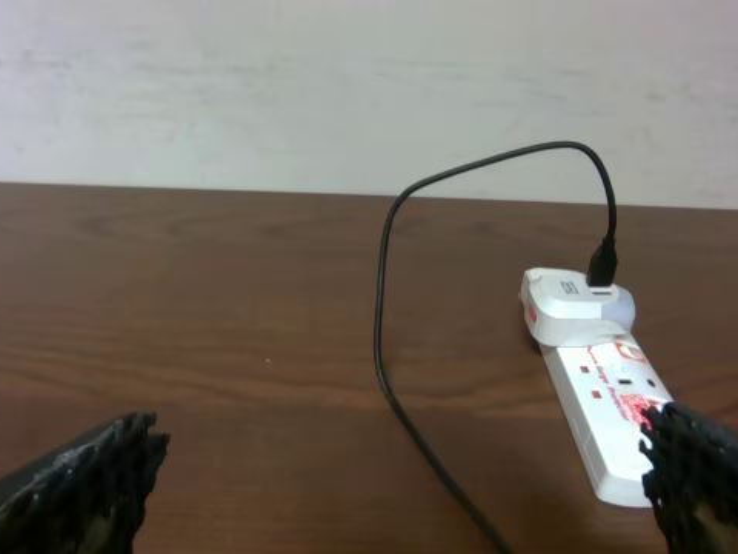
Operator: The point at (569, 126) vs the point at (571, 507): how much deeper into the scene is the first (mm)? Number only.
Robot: 307
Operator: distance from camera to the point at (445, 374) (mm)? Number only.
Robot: 346
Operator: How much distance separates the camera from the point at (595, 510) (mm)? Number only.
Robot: 258
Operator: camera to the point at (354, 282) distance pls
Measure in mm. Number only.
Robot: 447
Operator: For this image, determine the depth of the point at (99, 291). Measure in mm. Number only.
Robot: 436
